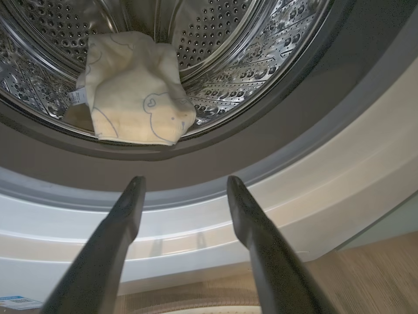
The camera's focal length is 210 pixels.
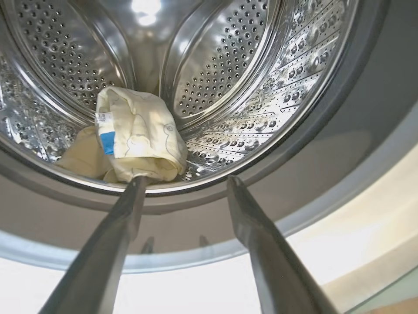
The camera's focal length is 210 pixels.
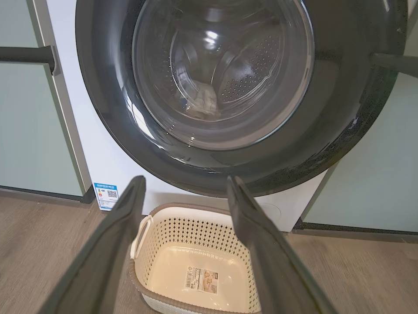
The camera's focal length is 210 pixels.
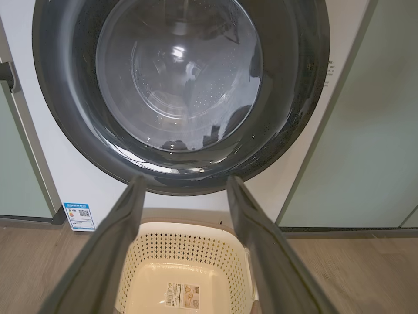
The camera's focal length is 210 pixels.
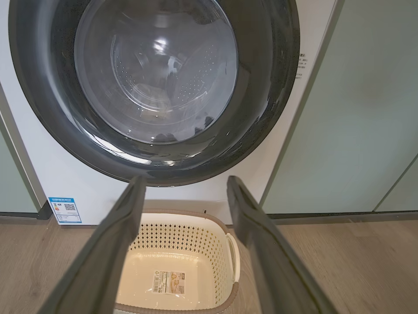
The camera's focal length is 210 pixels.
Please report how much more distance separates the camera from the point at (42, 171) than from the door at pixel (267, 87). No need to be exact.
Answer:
9 cm
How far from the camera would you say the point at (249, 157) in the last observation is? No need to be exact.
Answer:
54 cm
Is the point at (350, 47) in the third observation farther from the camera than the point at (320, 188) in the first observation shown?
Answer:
Yep
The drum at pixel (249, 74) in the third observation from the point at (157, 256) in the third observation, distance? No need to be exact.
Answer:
51 cm
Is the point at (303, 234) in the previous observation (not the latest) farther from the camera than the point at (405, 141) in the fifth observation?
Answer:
Yep
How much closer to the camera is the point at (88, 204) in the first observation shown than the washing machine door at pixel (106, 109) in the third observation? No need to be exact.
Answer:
24 cm
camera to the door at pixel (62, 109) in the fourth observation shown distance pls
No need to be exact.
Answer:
36 cm
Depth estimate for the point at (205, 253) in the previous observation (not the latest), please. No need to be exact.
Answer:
58 cm
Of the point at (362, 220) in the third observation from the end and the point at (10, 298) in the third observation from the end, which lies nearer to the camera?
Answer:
The point at (10, 298) in the third observation from the end
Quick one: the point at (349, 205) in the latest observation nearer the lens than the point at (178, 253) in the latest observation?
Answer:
Nope
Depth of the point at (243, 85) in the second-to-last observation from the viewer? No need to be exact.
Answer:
40 cm
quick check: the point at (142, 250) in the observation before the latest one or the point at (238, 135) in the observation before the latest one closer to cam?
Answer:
The point at (238, 135) in the observation before the latest one
